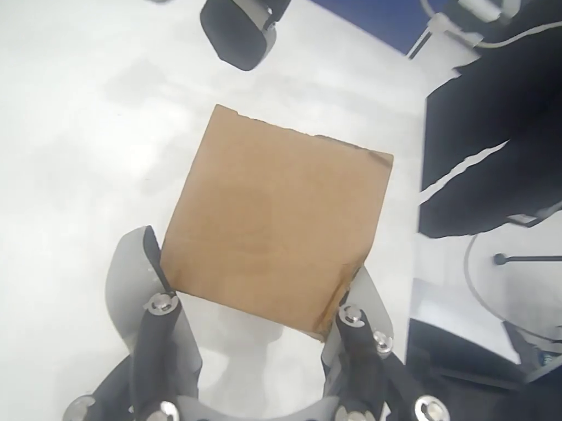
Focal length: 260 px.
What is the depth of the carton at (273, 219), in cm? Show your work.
True size ~ 8.4 cm
Edges: (183, 188), (369, 252)
Size in pixels = sqrt((369 - 183)**2 + (252 - 188)**2) = 197 px
Distance from the camera = focal length * true size / size in pixels = 260 * 8.4 / 197 = 11.1 cm
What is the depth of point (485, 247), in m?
1.36
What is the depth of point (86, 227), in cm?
20.1
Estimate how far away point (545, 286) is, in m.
1.36
